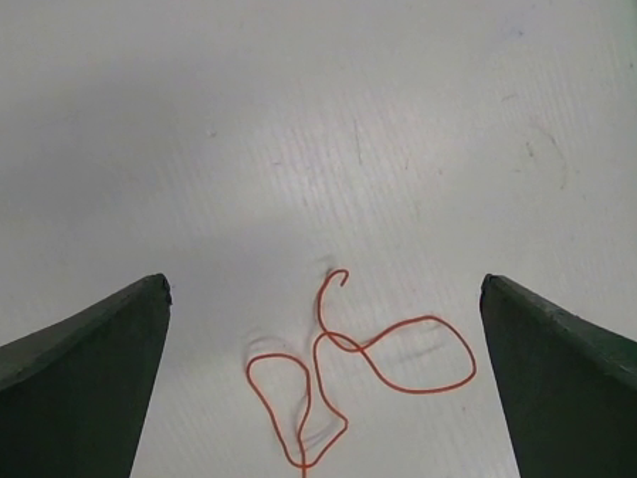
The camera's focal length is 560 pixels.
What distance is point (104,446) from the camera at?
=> 109 millimetres
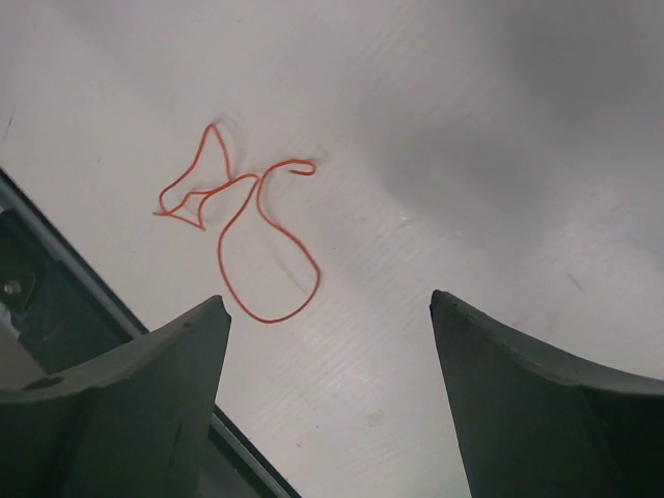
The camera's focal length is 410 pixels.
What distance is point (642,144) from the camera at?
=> 166 millimetres
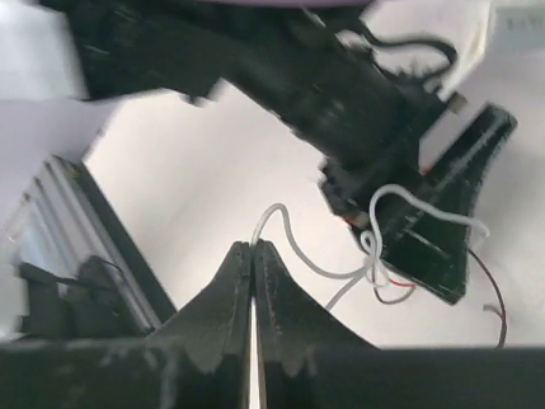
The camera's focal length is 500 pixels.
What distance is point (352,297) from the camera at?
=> 389 millimetres
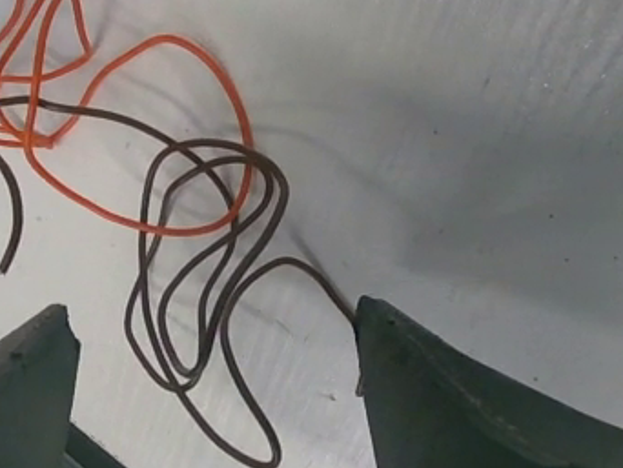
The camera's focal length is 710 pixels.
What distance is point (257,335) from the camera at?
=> 186 millimetres
